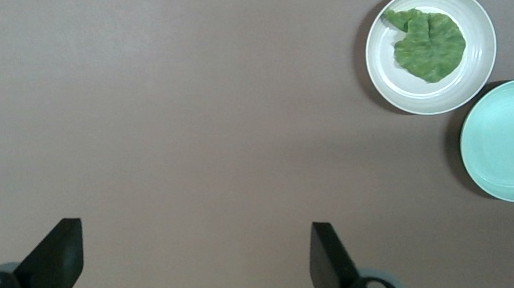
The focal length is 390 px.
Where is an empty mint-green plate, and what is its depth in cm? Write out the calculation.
Location: (504, 140)
Opposite edges: (498, 86), (498, 198)
Apparent span = 198 − 86 = 112 px
Actual span ≈ 18.1 cm
Distance from the camera = focal length × actual span / apparent span = 390 × 18.1 / 112 = 63.0 cm
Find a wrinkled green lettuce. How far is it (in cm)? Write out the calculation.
Location: (429, 45)
Opposite edges: (394, 46), (465, 43)
Apparent span = √((465 − 394)² + (46 − 43)²) = 71 px
Actual span ≈ 11.0 cm
Distance from the camera = focal length × actual span / apparent span = 390 × 11.0 / 71 = 60.4 cm
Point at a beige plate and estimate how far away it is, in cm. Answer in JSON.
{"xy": [379, 66], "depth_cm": 60.9}
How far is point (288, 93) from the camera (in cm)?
63.0
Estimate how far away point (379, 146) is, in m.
0.635
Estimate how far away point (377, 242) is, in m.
0.652
